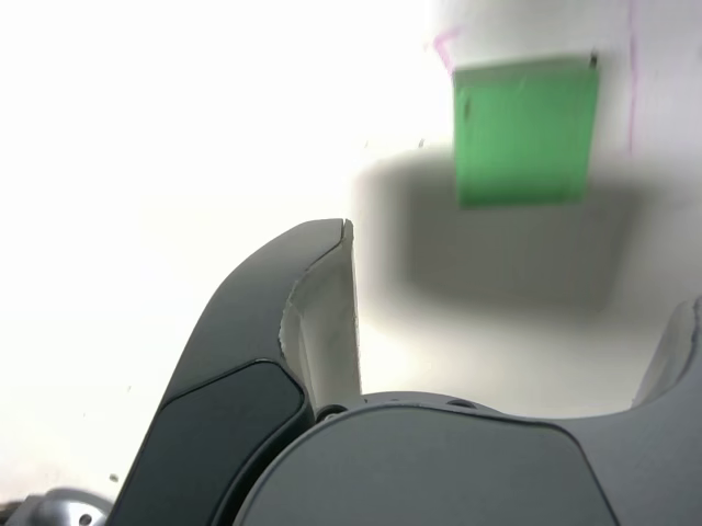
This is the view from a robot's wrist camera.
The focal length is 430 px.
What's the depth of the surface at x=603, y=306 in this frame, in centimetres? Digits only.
20.2
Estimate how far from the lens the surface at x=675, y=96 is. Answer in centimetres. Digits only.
15.2
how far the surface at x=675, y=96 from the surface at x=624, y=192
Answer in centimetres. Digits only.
3.7
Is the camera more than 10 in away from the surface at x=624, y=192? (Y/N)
N.
